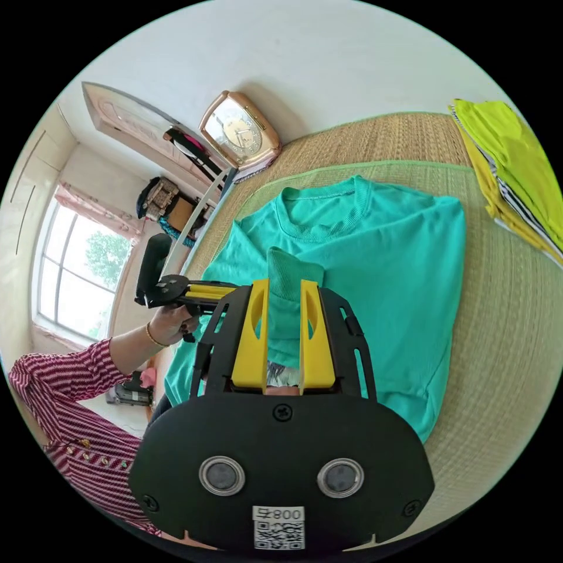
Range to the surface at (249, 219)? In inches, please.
17

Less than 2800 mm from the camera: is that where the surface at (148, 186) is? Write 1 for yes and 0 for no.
1

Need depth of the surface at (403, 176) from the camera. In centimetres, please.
20

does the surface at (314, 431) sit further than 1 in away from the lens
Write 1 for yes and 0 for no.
1

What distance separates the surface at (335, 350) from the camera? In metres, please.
0.07

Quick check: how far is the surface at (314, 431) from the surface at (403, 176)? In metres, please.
0.34

